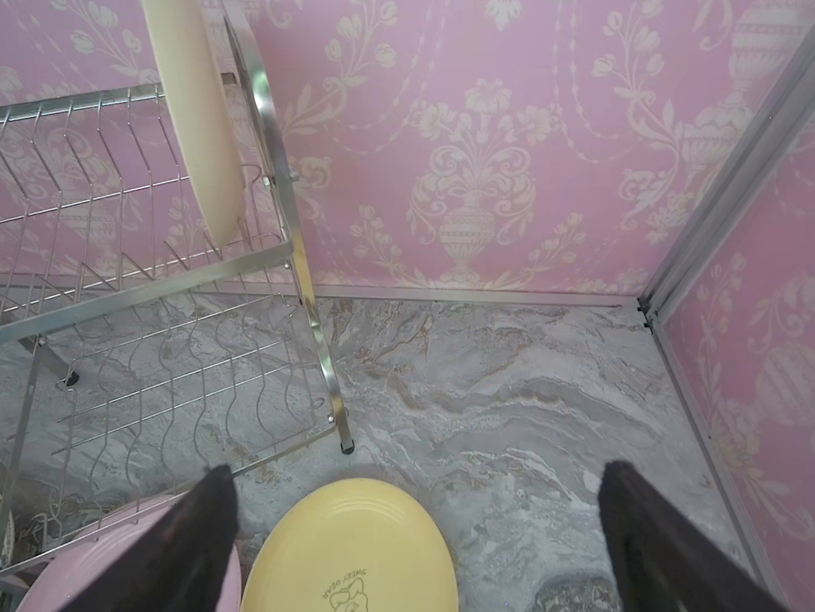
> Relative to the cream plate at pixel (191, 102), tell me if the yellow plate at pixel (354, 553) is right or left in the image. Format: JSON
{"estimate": "right"}
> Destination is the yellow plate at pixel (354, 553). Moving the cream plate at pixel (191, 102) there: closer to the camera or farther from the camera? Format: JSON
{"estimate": "farther"}
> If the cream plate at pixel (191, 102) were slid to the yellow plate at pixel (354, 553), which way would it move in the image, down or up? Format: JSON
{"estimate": "down"}
